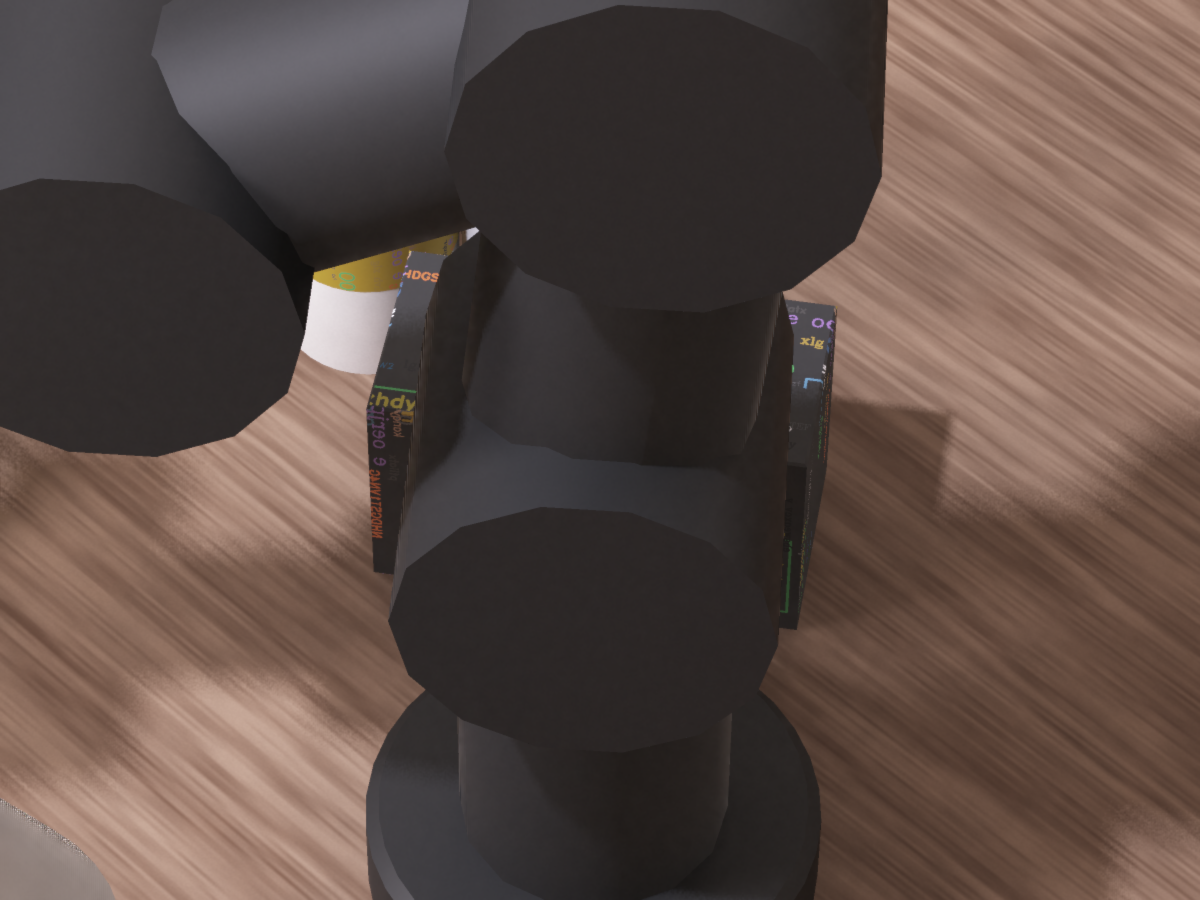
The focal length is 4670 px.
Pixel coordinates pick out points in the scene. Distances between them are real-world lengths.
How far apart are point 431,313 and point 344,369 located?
0.826 ft

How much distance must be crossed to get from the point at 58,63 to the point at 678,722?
254 mm

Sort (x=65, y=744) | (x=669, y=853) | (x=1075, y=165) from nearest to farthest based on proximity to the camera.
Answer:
(x=669, y=853)
(x=65, y=744)
(x=1075, y=165)

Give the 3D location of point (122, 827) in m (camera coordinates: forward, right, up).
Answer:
(1.435, -0.147, -0.116)

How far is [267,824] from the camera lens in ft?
4.713

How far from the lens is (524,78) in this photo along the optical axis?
109.7 cm

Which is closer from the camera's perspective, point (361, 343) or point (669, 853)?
point (669, 853)

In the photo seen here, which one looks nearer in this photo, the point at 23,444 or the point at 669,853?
the point at 669,853

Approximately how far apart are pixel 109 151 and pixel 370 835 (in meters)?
0.308

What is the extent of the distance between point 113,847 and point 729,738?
0.200m

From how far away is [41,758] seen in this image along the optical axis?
1.453m

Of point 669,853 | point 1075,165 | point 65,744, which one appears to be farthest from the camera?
point 1075,165

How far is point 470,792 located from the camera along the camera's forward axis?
53.90 inches

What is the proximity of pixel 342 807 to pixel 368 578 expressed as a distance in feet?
0.302

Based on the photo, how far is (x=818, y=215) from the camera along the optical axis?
1125 millimetres

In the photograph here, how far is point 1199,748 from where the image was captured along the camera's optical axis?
1.458 meters

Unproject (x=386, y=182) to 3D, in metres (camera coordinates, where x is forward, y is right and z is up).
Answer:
(1.159, -0.053, 0.066)

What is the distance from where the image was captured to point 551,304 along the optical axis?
3.899ft

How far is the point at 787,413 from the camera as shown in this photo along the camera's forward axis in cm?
130.0

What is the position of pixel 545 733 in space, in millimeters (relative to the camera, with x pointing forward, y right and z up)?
(1285, -15, -78)

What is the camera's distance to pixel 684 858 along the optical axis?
54.06 inches

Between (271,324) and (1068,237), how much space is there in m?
0.487
